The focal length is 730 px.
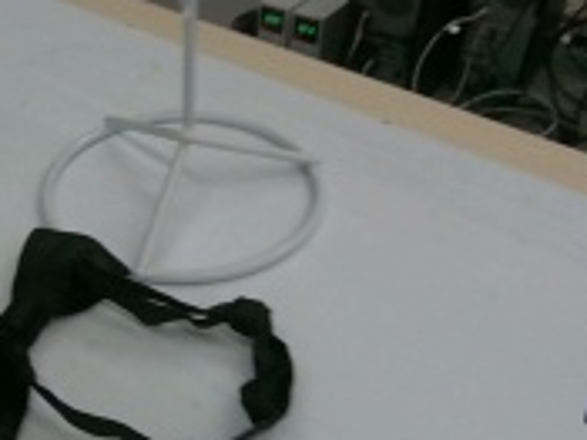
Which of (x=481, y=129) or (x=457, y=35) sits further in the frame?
(x=457, y=35)

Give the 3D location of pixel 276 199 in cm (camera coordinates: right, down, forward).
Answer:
(-0.9, -0.9, 35.9)

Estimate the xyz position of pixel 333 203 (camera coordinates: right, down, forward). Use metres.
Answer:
(0.018, -0.008, 0.360)

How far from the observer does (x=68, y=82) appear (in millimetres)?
436

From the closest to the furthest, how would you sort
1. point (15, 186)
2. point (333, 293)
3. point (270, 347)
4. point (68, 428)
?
point (68, 428) < point (270, 347) < point (333, 293) < point (15, 186)

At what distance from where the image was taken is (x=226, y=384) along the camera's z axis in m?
0.267

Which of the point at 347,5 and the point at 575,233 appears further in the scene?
the point at 347,5

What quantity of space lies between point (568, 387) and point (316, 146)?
0.579 ft

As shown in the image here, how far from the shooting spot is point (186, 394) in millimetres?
261

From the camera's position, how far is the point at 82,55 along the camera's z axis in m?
0.466

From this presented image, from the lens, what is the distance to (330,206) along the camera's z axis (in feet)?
1.175

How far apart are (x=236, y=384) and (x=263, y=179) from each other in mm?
132

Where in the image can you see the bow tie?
[11,347]

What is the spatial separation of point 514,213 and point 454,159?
47mm

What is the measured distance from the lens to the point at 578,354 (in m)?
0.296

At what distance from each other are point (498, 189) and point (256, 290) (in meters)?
0.140

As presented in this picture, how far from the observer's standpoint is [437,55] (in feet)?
5.655

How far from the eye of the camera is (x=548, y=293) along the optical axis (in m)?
0.321
